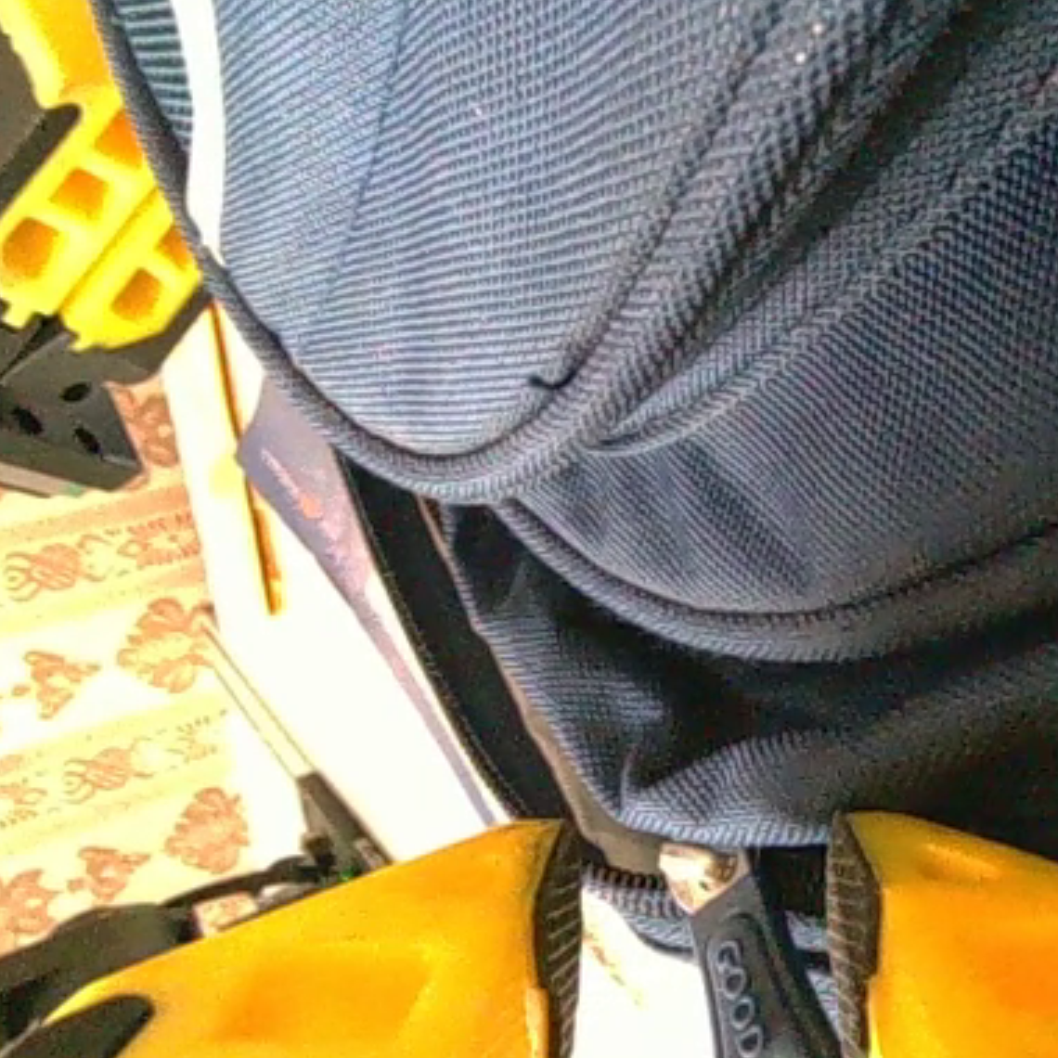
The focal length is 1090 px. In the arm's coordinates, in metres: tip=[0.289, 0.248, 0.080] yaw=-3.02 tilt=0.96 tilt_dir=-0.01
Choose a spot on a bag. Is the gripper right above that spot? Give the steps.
Bag: at (925, 265)
Where the gripper would land: (768, 835)
Offset right in the image ≈ 0.013 m
Offset up in the image ≈ 0.052 m
Image right, in the arm's axes = (cos(yaw), sin(yaw)) = (cos(-3.02), sin(-3.02)) = (-0.993, -0.121)
Image up, in the arm's axes = (-sin(yaw), cos(yaw)) = (0.121, -0.993)
Move = offset right × image right + offset up × image up = 0.013 × (-0.993, -0.121) + 0.052 × (0.121, -0.993) = (-0.007, -0.053) m
Goal = tip + move = (0.289, 0.248) + (-0.007, -0.053) = (0.282, 0.195) m
Distance to move = √((-0.007)² + (-0.053)²) = 0.053 m
Lined up (within 0.02 m)? 0.053 ≥ 0.02, so no
